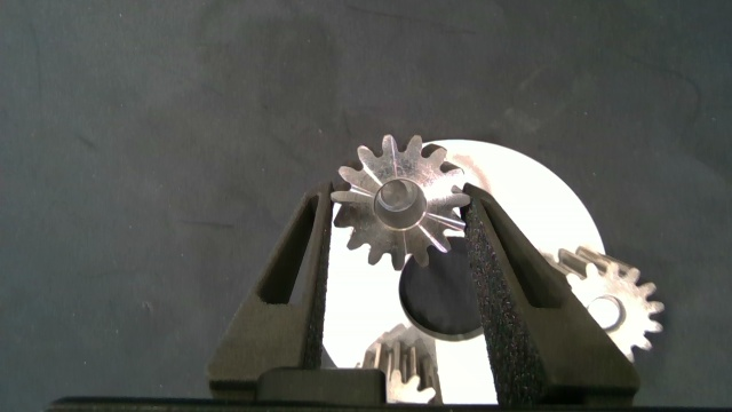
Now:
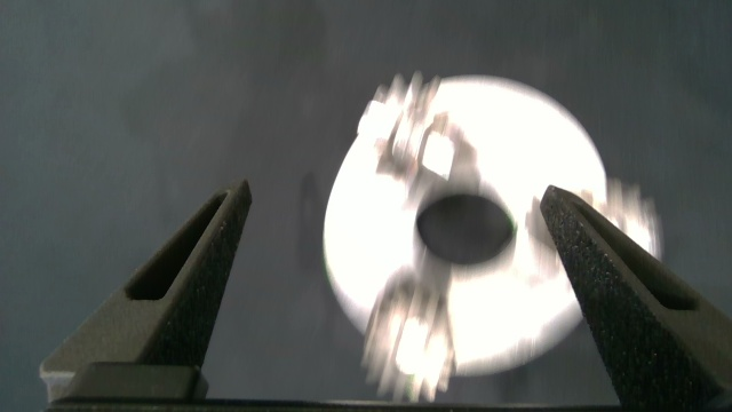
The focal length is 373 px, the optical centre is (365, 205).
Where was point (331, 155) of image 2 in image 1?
hidden
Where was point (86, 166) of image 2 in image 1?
[63, 202]
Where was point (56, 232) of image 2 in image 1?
[29, 270]
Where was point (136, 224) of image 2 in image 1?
[113, 264]
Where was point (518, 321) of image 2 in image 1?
hidden
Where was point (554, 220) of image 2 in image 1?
on the gripper
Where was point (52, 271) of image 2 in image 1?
[21, 311]
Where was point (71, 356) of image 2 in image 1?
on the gripper
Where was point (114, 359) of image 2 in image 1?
on the gripper
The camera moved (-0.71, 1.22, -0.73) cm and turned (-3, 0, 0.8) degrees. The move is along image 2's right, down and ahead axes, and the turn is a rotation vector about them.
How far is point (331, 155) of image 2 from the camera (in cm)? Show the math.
In image 1: hidden, so can't triangulate
Estimated depth ≈ 19.0 cm
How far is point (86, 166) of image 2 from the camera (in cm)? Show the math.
In image 1: (63, 202)
Lens distortion: small
Corrected for the turn = (63, 202) rotated by (3, 0, -0.8) degrees = (62, 187)
Disparity in x = 62 - 86 = -24 px
Pixels from centre = 62 - 365 = -303 px
Depth = (focal length · move right - pixels from centre · move ahead) / disparity = (373 · (-0.71) - (-303) · (-0.73)) / (-24) = (-264.83 - 221.19) / (-24) = -486.02 / (-24) = 20.3 cm
